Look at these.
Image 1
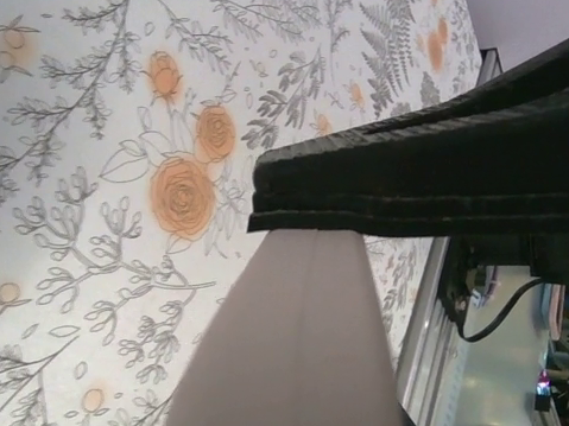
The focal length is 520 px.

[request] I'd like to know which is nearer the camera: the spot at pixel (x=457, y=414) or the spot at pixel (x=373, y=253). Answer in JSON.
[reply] {"answer": "spot at pixel (x=373, y=253)"}
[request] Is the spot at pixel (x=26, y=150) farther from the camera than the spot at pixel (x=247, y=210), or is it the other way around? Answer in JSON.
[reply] {"answer": "spot at pixel (x=247, y=210)"}
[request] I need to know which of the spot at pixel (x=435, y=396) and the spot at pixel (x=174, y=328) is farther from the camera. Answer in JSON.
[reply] {"answer": "spot at pixel (x=435, y=396)"}
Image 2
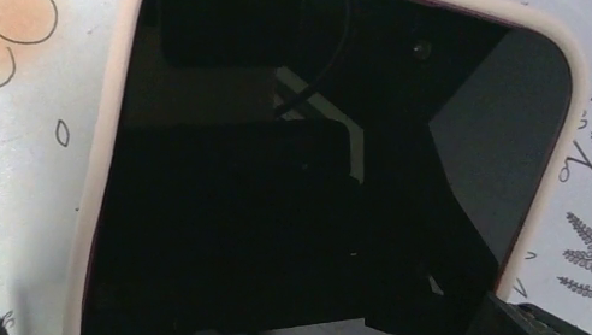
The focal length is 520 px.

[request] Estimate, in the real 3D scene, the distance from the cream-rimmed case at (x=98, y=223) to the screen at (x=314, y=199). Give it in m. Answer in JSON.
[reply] {"answer_m": 0.040}
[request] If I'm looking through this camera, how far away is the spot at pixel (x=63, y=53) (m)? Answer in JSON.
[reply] {"answer_m": 0.083}
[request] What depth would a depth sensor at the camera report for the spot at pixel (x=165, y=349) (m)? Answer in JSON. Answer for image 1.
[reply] {"answer_m": 0.233}
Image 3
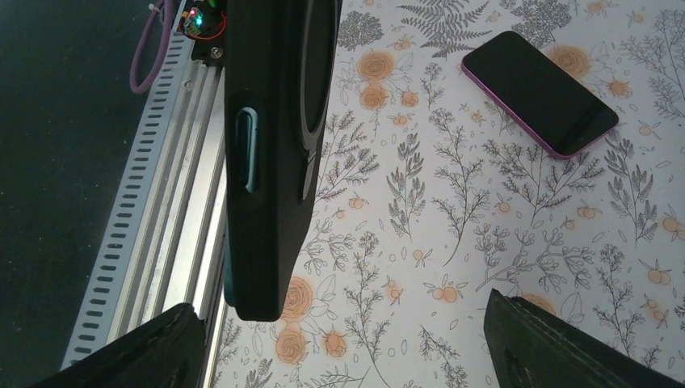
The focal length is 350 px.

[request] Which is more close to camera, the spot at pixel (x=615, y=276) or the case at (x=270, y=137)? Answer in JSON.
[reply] {"answer": "case at (x=270, y=137)"}
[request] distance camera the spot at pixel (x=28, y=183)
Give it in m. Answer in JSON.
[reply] {"answer_m": 0.399}
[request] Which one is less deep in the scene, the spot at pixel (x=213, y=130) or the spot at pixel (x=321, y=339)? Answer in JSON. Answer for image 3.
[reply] {"answer": "spot at pixel (x=321, y=339)"}
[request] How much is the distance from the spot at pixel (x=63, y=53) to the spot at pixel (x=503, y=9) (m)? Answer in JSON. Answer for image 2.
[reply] {"answer_m": 0.076}
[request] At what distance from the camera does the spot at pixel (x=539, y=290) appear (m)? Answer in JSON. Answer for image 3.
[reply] {"answer_m": 0.286}
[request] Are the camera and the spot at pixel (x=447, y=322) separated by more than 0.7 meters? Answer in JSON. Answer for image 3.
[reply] {"answer": false}
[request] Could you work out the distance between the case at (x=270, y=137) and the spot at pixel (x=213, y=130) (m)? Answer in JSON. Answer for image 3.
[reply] {"answer_m": 0.343}
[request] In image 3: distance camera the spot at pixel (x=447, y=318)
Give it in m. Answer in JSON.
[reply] {"answer_m": 0.290}
